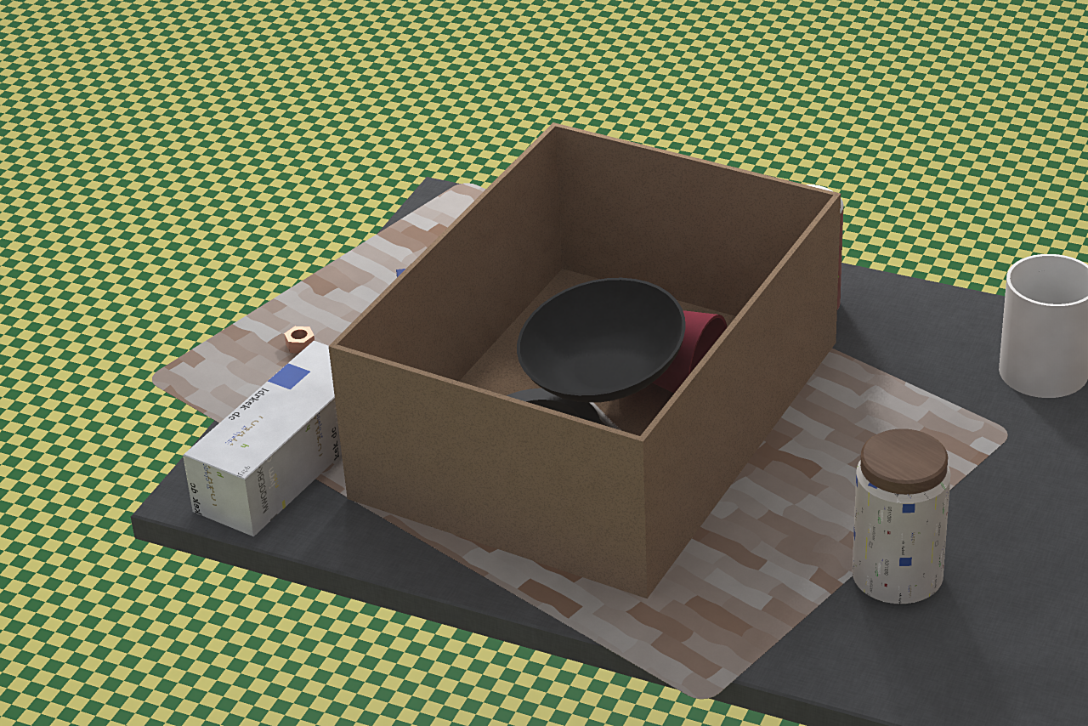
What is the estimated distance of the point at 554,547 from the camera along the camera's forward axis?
205.1cm

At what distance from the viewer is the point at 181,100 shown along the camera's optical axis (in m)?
4.040

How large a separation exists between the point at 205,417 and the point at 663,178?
1232mm

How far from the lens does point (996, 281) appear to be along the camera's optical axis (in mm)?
3516

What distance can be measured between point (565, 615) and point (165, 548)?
122.0 centimetres

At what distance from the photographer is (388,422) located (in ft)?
6.781

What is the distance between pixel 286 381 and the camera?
2185 mm

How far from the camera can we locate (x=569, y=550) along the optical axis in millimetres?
2044

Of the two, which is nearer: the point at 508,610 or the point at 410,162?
the point at 508,610

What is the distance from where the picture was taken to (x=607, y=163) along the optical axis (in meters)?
2.313

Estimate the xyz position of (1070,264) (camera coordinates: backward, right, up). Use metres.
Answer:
(-2.221, 0.486, 0.091)

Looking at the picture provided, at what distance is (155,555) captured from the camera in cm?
311.7

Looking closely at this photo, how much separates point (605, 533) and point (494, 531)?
0.117m

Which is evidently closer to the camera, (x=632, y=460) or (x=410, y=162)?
(x=632, y=460)

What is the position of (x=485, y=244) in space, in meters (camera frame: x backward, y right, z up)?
(-2.253, -0.054, 0.111)

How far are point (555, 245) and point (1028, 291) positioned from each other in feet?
1.531
